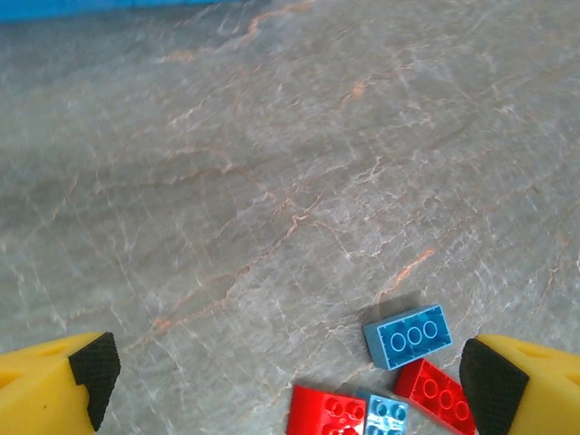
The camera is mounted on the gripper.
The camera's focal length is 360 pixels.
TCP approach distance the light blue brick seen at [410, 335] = 143 millimetres
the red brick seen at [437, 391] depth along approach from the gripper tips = 115 millimetres
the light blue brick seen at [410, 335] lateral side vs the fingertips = Right
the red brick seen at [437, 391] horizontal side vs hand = Right
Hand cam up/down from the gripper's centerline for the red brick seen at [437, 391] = Down
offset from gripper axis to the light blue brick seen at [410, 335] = Right: 94 millimetres and down: 132 millimetres
